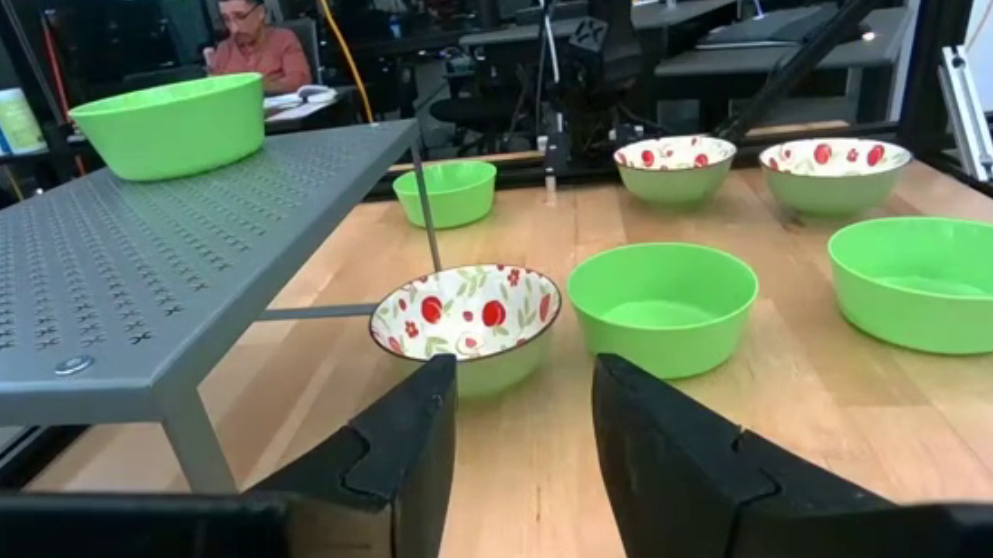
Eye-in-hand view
Query: Which way along the image's horizontal axis does the plain green mini bowl seen at (173, 129) need to go to meet the patterned bowl seen at (475, 310)? Reply with left or right. Return JSON.
Result: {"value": "right"}
Query: In the wrist camera image, which vertical direction is the patterned bowl seen at (475, 310) from the plain green mini bowl seen at (173, 129)? Reply with down or up. Return JSON.
Result: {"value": "down"}
